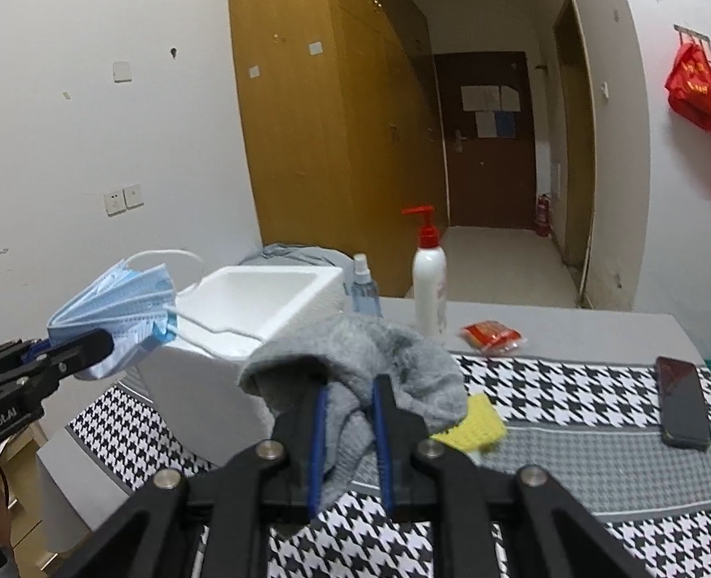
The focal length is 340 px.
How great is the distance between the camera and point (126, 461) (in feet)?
1.007

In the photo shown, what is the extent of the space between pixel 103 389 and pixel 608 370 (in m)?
1.472

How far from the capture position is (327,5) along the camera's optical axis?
112.8 cm

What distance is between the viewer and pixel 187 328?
1.137 feet

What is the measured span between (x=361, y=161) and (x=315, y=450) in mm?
1619

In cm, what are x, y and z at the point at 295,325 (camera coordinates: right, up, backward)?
(-4.9, -2.9, -26.9)

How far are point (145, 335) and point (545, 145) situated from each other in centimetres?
393.9

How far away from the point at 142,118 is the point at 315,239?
3.340 feet

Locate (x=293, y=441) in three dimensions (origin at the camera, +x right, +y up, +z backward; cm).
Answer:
(-1.5, -3.8, -7.7)

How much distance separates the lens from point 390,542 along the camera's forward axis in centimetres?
22.1

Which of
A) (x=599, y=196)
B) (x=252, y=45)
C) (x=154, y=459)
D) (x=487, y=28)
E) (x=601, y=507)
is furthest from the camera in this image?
(x=487, y=28)

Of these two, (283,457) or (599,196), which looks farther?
(599,196)

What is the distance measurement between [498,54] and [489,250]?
2.211 meters

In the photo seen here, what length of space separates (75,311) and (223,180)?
60.41 inches

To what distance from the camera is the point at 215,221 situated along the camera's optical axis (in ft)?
4.899

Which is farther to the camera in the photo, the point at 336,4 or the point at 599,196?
the point at 599,196

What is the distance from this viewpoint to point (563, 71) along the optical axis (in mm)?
1849

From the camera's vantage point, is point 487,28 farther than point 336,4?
Yes

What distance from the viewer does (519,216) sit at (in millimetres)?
3493

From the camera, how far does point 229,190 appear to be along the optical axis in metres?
1.556

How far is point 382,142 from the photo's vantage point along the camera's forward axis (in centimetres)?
179.8

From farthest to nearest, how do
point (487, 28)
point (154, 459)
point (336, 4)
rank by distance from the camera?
point (487, 28), point (336, 4), point (154, 459)

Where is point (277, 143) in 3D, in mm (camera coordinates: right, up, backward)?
(-381, 717, -1533)
